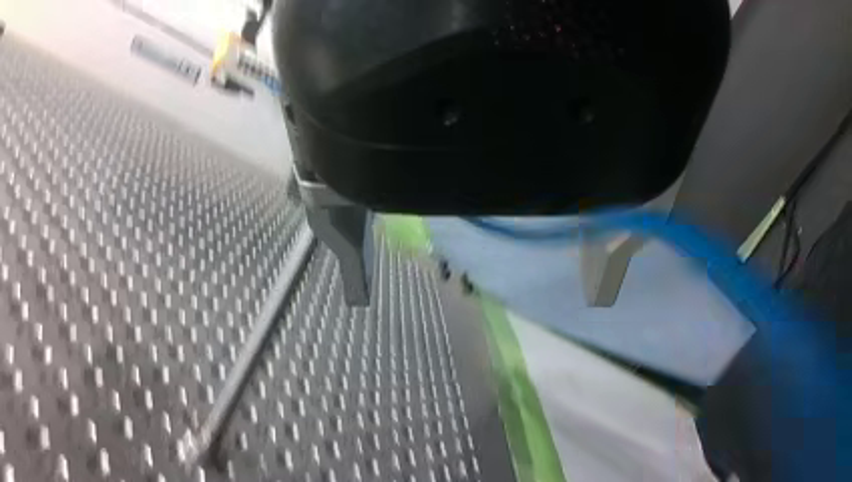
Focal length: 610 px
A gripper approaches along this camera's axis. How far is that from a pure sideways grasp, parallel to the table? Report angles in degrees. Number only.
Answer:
12
